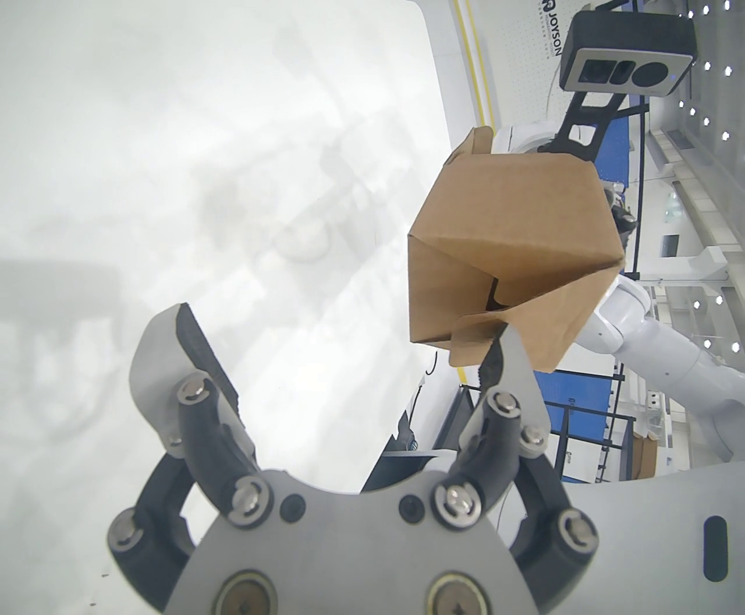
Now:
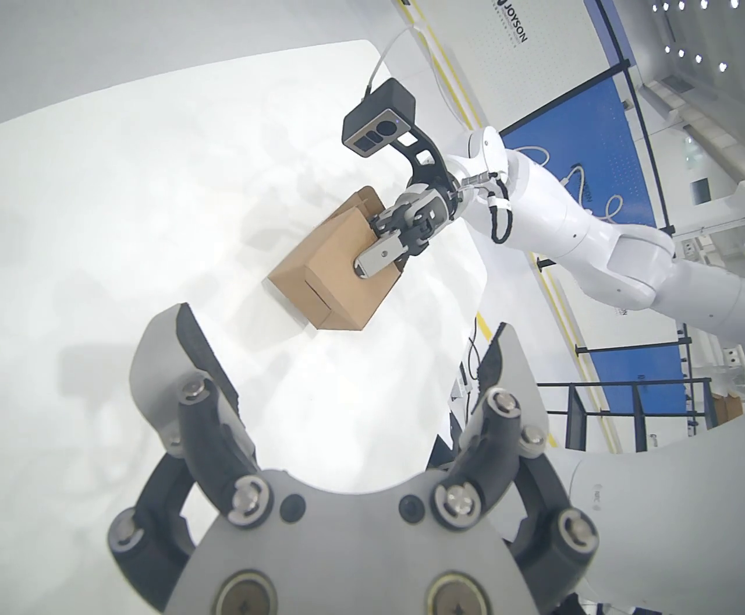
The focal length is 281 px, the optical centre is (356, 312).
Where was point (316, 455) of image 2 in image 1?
[273, 445]
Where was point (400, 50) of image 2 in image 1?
[435, 25]
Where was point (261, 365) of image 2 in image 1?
[232, 344]
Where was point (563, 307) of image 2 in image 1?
hidden
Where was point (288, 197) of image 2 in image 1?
[298, 158]
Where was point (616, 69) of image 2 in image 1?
[634, 110]
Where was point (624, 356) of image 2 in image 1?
[562, 379]
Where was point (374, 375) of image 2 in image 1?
[347, 369]
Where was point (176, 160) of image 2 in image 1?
[175, 80]
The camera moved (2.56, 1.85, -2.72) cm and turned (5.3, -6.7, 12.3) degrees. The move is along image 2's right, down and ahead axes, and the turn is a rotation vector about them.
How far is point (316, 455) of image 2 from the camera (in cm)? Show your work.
In image 1: (273, 445)
Lens distortion: small
With the camera's turn undone = (273, 445) rotated by (-5.3, 6.7, -12.3) degrees = (338, 487)
Disparity in y = 487 − 455 = 32 px
Pixels from centre = 487 − 312 = 175 px
Depth = (focal length × move down − pixels from centre × move ahead) ÷ disparity = (281 × 1.85 − 175 × (-2.72)) ÷ 32 = (519.85 − (-476)) ÷ 32 = 995.85 ÷ 32 = 31.1 cm
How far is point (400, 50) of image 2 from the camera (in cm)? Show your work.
In image 1: (435, 25)
Lens distortion: too large to triangulate
Depth ≈ 193.2 cm
